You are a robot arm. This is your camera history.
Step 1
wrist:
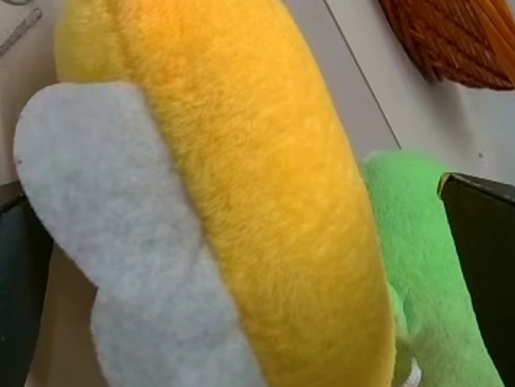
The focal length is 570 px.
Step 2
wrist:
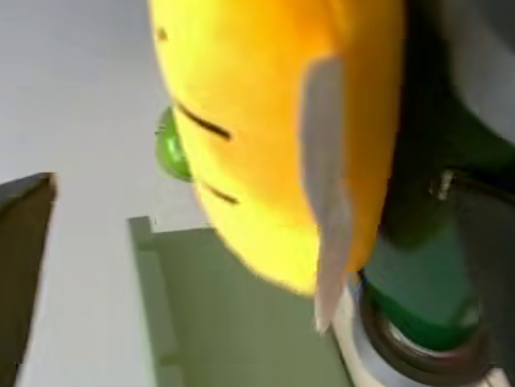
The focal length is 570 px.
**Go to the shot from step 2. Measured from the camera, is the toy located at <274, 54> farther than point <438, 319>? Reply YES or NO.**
NO

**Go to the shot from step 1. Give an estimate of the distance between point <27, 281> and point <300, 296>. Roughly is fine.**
4 cm

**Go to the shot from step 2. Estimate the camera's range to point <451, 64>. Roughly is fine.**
9 cm

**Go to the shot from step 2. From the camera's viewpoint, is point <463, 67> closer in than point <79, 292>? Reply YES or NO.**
YES

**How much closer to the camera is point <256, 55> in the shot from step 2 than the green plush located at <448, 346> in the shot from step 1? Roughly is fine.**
9 cm

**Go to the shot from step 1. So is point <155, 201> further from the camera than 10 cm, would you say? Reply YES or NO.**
NO

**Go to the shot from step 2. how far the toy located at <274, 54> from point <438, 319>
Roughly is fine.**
9 cm

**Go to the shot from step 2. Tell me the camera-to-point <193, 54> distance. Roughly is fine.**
9 cm

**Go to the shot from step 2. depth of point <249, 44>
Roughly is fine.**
9 cm

